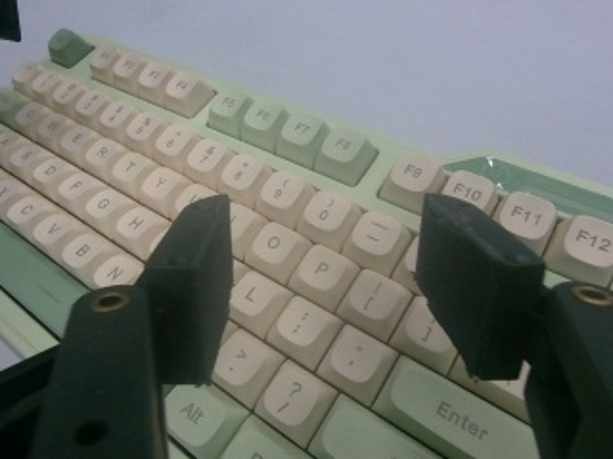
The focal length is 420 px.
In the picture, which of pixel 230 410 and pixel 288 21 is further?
pixel 288 21

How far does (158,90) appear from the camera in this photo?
19.4 centimetres

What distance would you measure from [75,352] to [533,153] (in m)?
0.20

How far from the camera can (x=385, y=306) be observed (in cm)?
12.5

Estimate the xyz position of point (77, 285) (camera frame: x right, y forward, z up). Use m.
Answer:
(-0.082, 0.146, -0.020)

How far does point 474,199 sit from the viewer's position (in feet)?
0.45

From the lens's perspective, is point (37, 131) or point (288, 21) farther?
point (288, 21)

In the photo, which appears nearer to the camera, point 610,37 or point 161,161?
point 161,161

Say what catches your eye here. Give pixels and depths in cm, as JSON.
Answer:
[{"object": "keyboard", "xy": [129, 144], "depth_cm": 18.2}]

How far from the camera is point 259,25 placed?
286mm

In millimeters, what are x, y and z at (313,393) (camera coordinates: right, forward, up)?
(2, 115, -45)

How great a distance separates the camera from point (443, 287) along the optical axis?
0.09 metres

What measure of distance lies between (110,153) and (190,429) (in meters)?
0.12

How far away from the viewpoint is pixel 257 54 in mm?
266

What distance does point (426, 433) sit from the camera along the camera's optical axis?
10.7cm

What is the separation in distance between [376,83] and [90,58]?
161 millimetres

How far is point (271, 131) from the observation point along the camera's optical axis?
167mm

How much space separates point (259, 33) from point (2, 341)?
0.23 m
